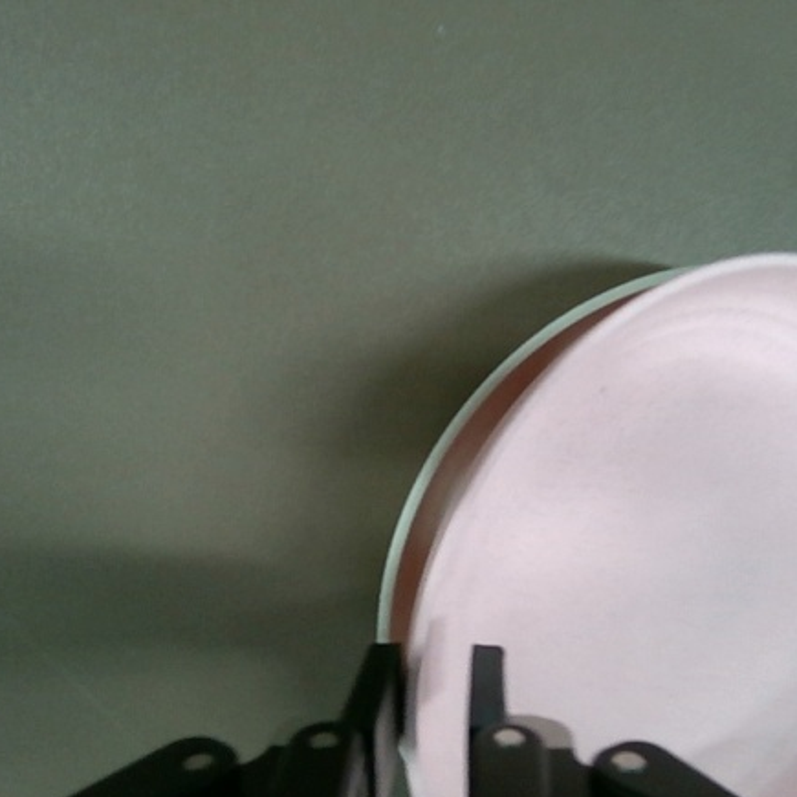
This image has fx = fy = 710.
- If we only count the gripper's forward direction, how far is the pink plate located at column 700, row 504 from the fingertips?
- 4.9 centimetres
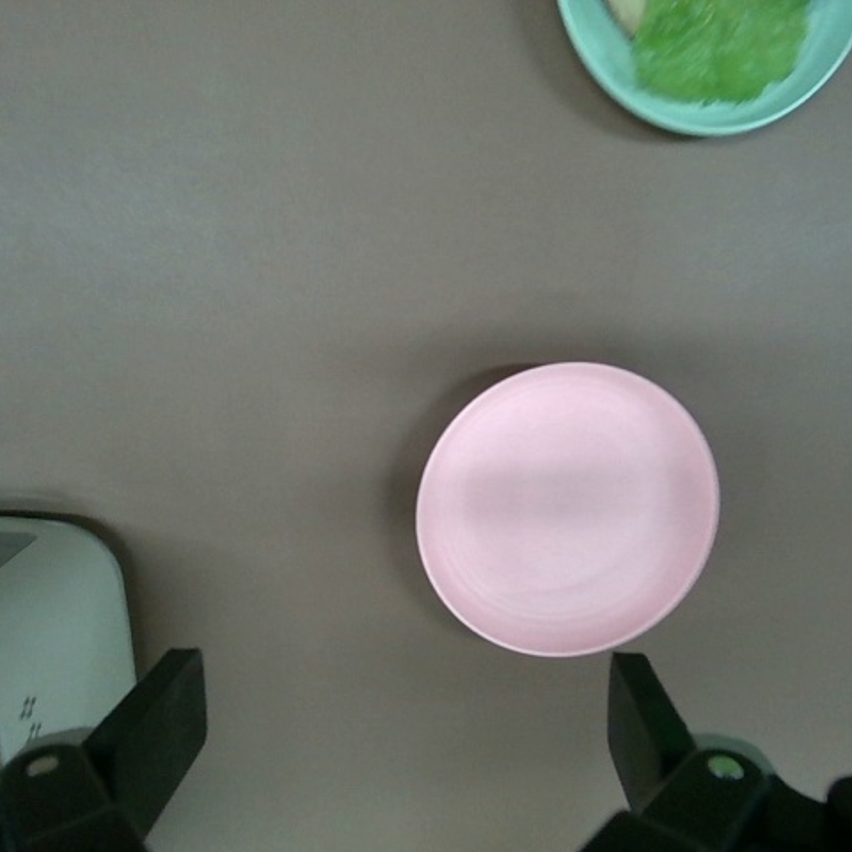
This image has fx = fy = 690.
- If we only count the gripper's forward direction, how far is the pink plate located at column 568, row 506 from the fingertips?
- 29.8 centimetres
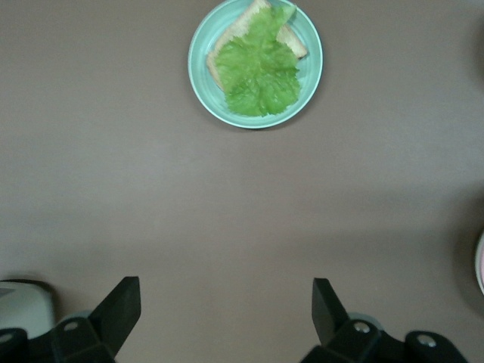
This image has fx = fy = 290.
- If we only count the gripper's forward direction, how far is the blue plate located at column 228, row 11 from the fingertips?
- 30.0 centimetres
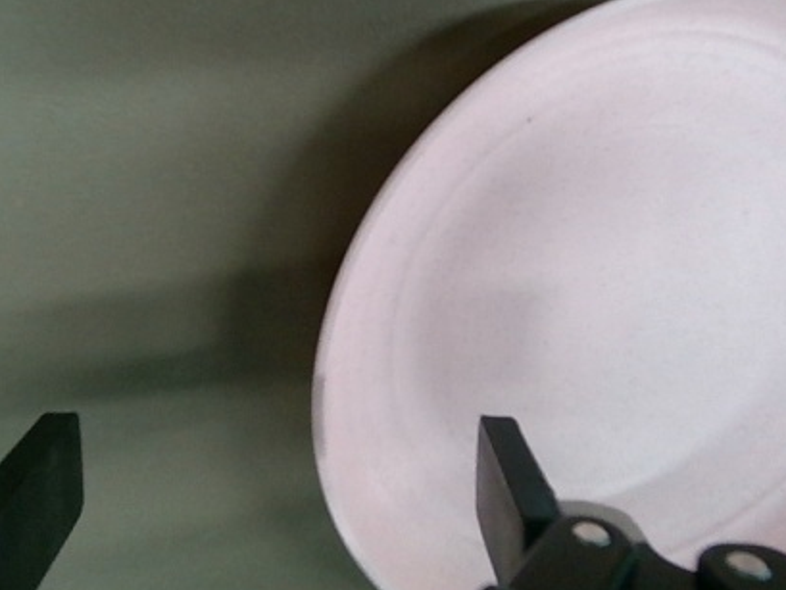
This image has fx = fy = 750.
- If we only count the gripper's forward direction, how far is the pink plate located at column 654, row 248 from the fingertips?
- 5.1 centimetres
